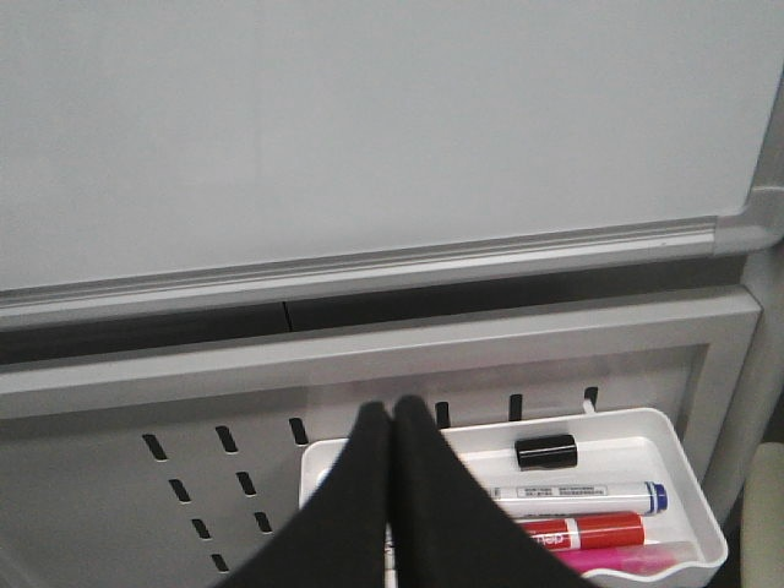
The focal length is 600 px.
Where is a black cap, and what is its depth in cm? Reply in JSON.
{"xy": [544, 453], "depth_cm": 32.3}
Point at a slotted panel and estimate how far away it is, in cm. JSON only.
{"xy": [123, 478], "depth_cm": 35.7}
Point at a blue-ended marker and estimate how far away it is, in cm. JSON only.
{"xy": [575, 496], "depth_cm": 30.3}
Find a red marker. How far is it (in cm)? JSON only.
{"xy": [575, 531], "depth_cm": 28.8}
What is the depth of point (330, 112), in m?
0.233
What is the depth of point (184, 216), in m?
0.251
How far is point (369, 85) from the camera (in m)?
0.227
